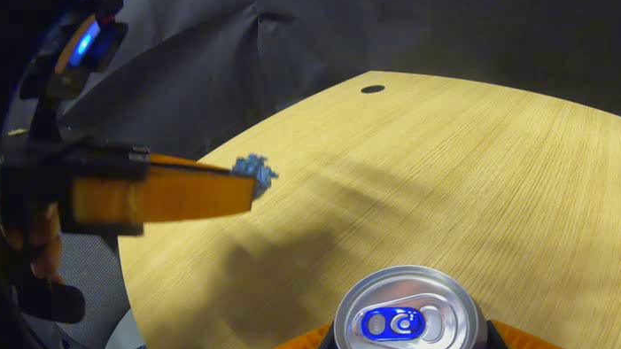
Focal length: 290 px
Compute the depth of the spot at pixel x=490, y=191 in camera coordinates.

approximately 24 centimeters

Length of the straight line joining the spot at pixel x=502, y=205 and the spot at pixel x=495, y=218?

approximately 2 centimeters

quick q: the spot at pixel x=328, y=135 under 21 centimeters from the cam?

no

